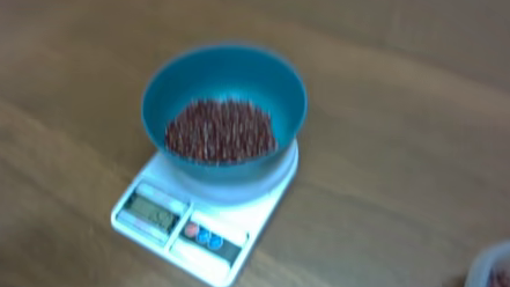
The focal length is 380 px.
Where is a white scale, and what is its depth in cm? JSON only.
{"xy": [194, 220], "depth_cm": 40.3}
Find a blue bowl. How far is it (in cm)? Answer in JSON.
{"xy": [221, 71], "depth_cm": 44.2}
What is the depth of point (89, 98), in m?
0.542
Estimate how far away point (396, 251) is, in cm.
39.1
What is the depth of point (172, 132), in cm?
42.4
